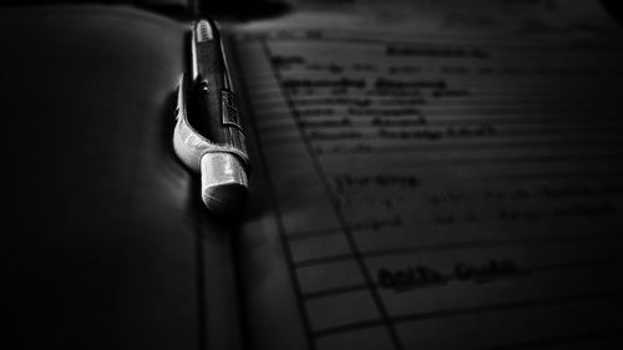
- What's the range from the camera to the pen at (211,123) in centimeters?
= 14.6
